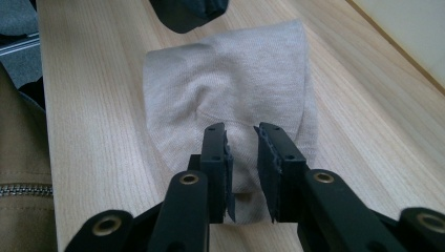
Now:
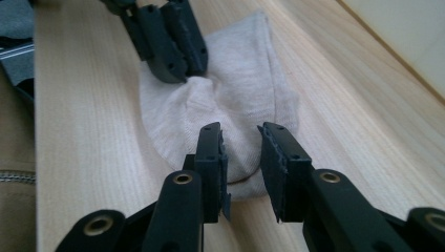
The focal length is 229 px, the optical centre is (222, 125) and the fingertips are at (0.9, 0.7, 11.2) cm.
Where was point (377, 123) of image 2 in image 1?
[394, 130]
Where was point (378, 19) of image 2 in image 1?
[393, 23]
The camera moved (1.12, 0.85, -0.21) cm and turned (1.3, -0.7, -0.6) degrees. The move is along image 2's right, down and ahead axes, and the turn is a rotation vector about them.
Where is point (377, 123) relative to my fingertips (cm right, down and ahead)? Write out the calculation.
Same point in image 1: (394, 130)
Lens distortion: small
With the camera's turn undone = (394, 130) rotated by (-1.3, 0.7, 0.6) degrees = (398, 137)
Disparity in x = 398 - 377 = 21 px
Pixels from centre = 398 - 222 = 176 px
Depth = (focal length · move right - pixels from centre · move ahead) / disparity = (229 · 1.12 - 176 · (-0.21)) / 21 = (256.48 - (-36.96)) / 21 = 293.44 / 21 = 14.0 cm
Right of the camera = (x - centre x) · depth / focal length = (377 - 222) · 14.0 / 229 = 9.5 cm
Down from the camera = (y - centre y) · depth / focal length = (123 - 125) · 14.0 / 229 = -0.1 cm
Offset = (right, down, depth) - fingertips = (9.5, -0.1, 14.0) - (0.9, 0.7, 11.2) = (8.6, -0.8, 2.8) cm
Between the fingers? no
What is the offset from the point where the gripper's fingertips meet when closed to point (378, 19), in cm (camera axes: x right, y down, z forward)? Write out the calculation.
Same point in image 1: (393, 23)
Lens distortion: small
With the camera's turn undone = (393, 23) rotated by (-1.3, 0.7, 0.6) degrees = (397, 30)
Disparity in x = 397 - 378 = 19 px
Pixels from centre = 397 - 222 = 175 px
Depth = (focal length · move right - pixels from centre · move ahead) / disparity = (229 · 1.12 - 175 · (-0.21)) / 19 = (256.48 - (-36.75)) / 19 = 293.23 / 19 = 15.4 cm
Right of the camera = (x - centre x) · depth / focal length = (378 - 222) · 15.4 / 229 = 10.5 cm
Down from the camera = (y - centre y) · depth / focal length = (19 - 125) · 15.4 / 229 = -7.1 cm
Offset = (right, down, depth) - fingertips = (10.5, -7.1, 15.4) - (0.9, 0.7, 11.2) = (9.6, -7.8, 4.2) cm
Between the fingers? no
